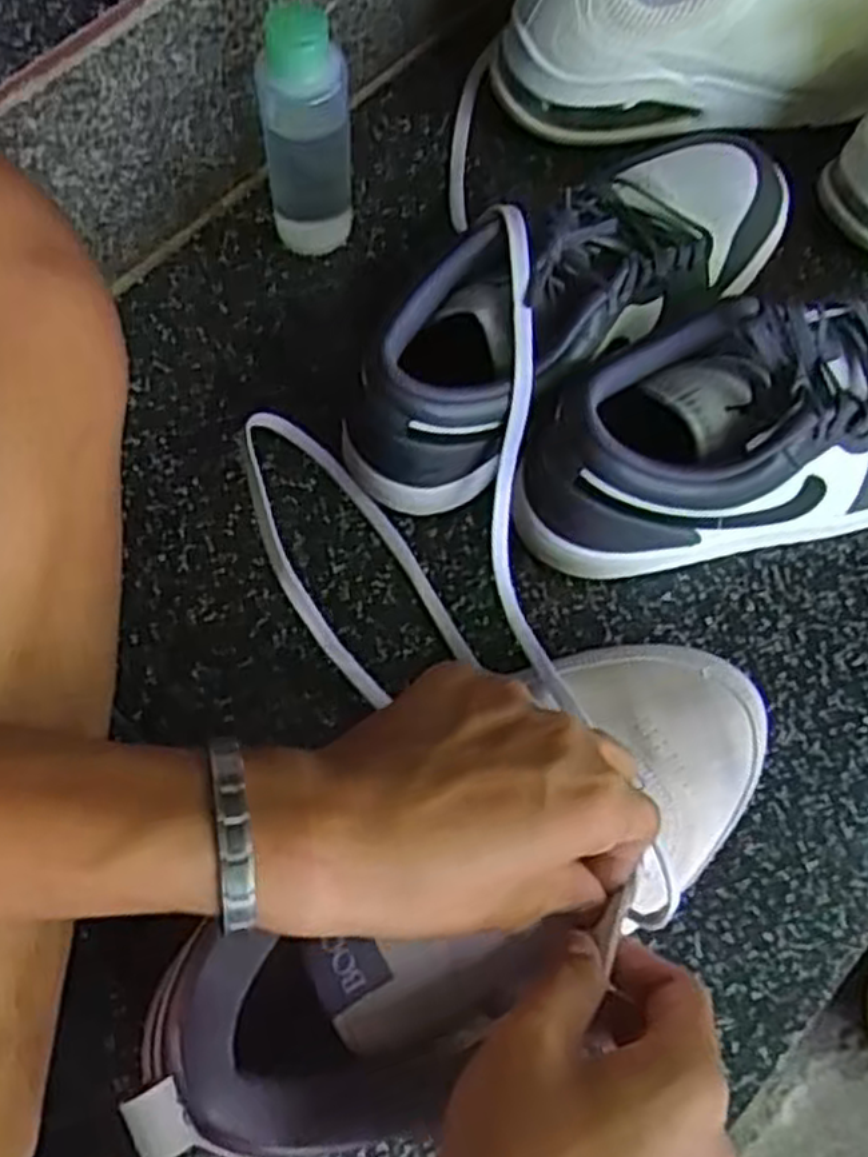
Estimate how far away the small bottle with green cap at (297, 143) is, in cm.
49.3
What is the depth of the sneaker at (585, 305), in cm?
49.5
